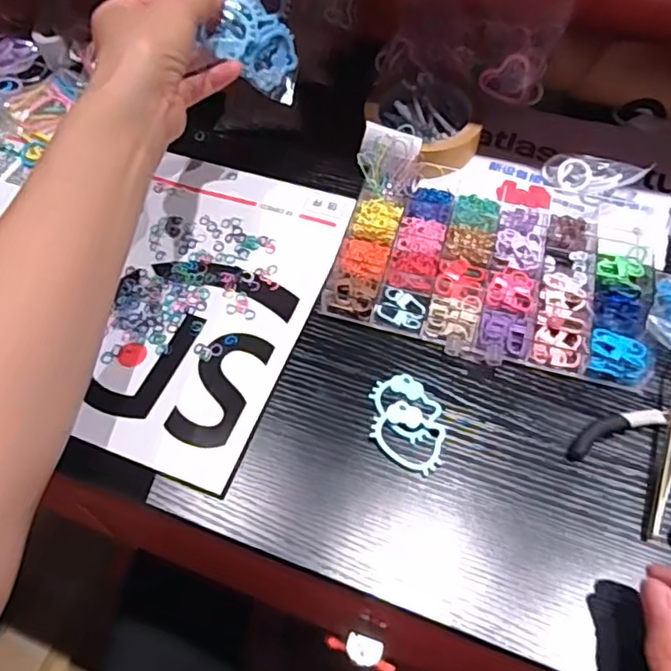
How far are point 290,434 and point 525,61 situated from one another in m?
0.35

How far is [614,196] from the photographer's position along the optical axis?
46.4cm

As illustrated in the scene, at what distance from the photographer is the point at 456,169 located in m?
0.48

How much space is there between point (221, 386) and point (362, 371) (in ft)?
0.30

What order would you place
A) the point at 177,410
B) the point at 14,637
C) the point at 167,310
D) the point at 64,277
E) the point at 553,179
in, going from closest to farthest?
the point at 64,277 < the point at 177,410 < the point at 167,310 < the point at 553,179 < the point at 14,637

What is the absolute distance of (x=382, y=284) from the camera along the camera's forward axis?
0.41m

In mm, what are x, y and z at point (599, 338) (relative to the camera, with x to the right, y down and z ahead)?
(166, 1, 386)

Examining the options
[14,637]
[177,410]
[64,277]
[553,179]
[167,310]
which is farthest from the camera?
[14,637]

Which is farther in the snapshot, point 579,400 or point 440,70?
point 440,70

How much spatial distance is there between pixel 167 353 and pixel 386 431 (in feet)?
0.49

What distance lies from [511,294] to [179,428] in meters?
0.23

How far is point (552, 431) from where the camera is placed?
37.0 cm

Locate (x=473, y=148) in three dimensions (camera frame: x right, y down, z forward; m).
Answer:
(0.110, -0.150, 0.475)

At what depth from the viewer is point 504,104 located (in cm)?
50.5

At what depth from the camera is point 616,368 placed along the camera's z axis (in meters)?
0.38

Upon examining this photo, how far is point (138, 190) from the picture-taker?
31.8 centimetres

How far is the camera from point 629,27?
48.9 cm

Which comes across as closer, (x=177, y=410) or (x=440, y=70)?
(x=177, y=410)

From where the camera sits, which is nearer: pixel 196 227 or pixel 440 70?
pixel 196 227

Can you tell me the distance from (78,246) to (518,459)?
10.56 inches

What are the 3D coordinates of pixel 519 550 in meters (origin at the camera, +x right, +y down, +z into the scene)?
(0.099, 0.115, 0.337)

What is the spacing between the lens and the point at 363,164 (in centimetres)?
44.4

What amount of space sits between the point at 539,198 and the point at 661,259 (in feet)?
0.31
